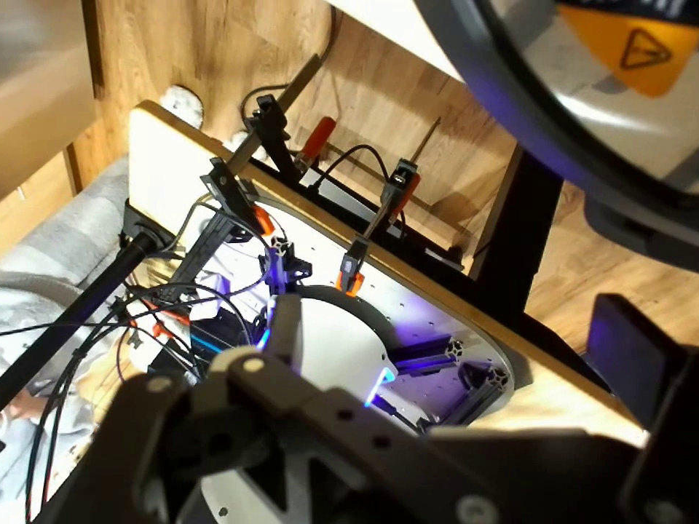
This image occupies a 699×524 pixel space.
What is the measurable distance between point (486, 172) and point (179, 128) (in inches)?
42.63

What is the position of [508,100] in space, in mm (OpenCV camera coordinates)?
(40, -41, 135)

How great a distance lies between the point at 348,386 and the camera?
2.006 feet

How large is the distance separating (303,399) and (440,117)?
141.6cm

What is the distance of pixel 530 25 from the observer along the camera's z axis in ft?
0.39

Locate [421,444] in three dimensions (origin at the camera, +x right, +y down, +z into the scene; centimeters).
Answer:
(1.2, 2.9, 8.5)

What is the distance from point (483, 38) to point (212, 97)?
1.74m

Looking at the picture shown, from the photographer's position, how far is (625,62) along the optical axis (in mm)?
113

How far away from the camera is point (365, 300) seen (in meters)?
0.63

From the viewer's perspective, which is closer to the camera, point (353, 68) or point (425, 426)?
point (425, 426)

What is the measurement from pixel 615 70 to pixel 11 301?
1.50 m

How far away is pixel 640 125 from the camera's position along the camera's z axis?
122 mm

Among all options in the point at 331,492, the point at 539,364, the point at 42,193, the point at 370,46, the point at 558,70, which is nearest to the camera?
the point at 331,492

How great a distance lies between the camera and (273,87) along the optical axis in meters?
1.59

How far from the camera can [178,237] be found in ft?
2.38

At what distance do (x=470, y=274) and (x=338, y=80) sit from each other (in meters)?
0.94

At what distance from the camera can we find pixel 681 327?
1.61 meters

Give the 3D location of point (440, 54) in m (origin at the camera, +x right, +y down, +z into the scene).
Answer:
(0.071, -0.163, 0.421)

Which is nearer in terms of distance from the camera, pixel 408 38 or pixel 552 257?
pixel 408 38

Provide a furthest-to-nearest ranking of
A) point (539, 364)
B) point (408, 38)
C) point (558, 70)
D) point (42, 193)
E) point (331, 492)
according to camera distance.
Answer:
point (42, 193)
point (539, 364)
point (408, 38)
point (558, 70)
point (331, 492)

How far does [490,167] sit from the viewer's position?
147.7cm

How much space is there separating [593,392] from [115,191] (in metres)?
1.40

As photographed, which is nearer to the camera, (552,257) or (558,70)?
(558,70)
